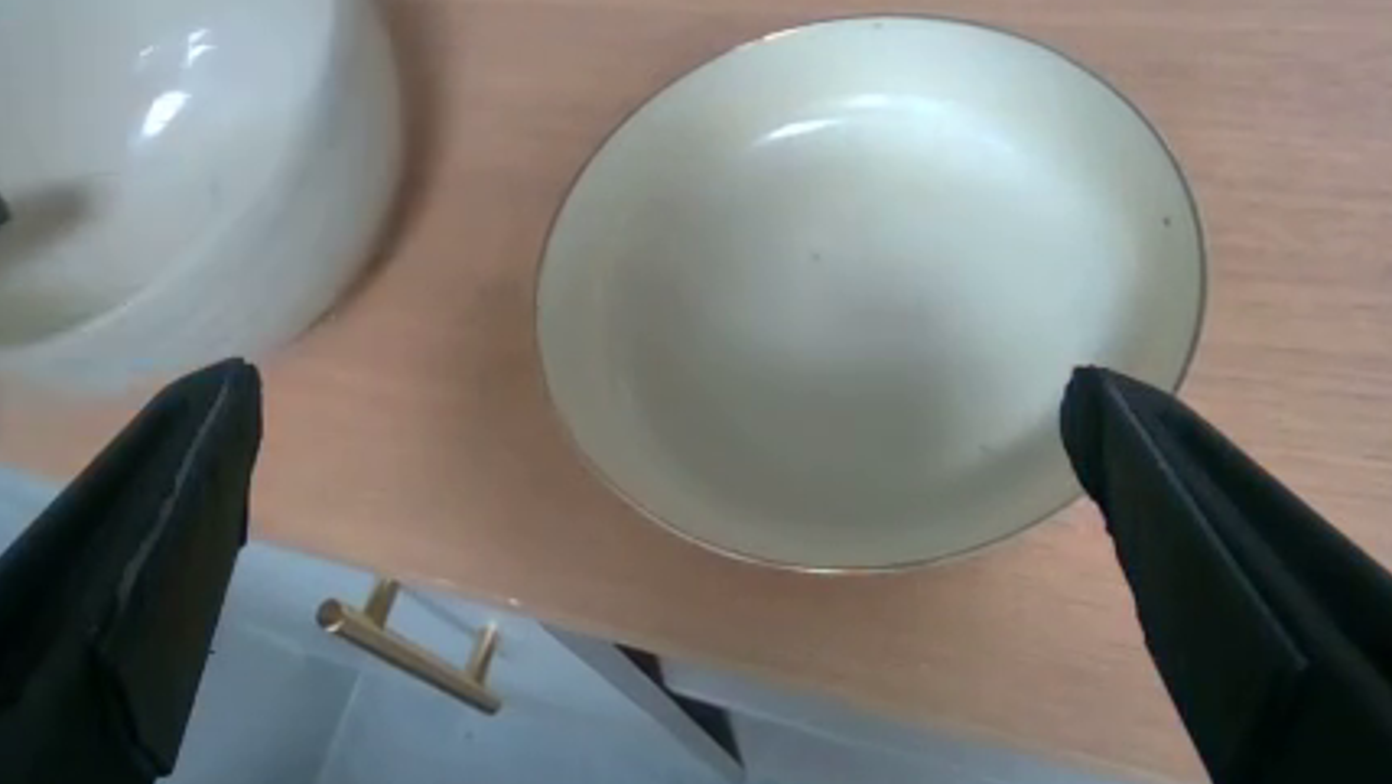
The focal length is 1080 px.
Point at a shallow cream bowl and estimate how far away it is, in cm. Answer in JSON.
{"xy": [873, 278], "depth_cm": 28.9}
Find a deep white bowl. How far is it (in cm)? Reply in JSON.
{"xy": [157, 131], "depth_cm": 39.8}
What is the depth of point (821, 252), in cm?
29.8
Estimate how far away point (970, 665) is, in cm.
24.8
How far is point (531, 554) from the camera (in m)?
0.29
